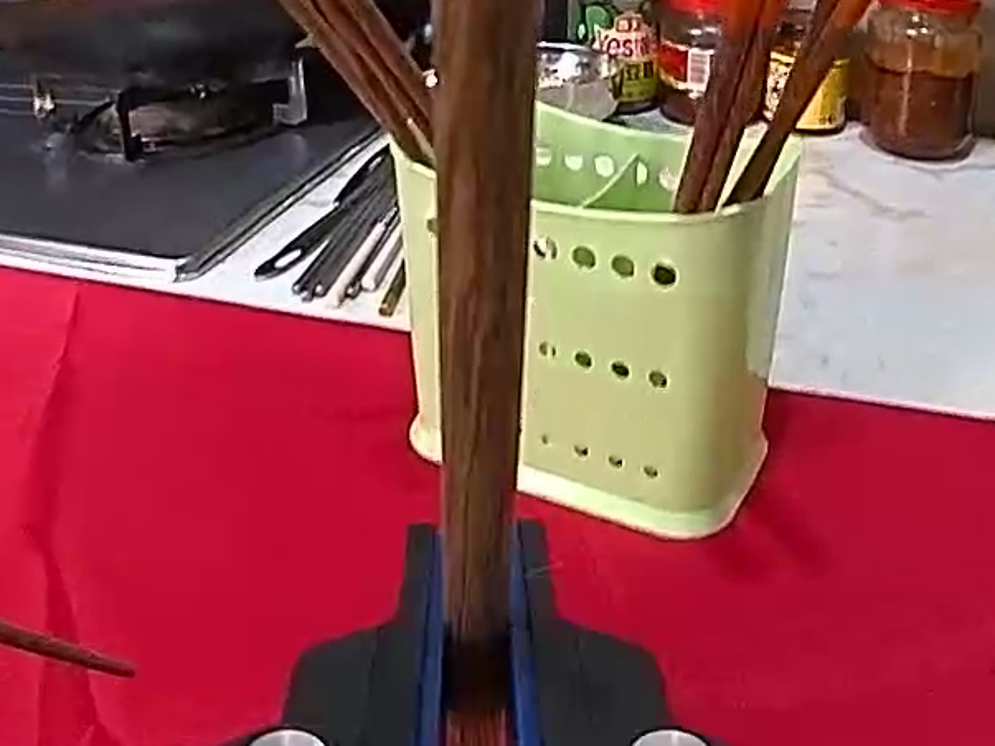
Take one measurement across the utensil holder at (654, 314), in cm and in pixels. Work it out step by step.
Actual size ≈ 15.5 cm
Edge pixels: (624, 524), (668, 132)
Apparent size = √((668 − 624)² + (524 − 132)²) = 394 px
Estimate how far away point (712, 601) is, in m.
0.34
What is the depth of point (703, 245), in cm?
32.0
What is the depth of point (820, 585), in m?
0.35
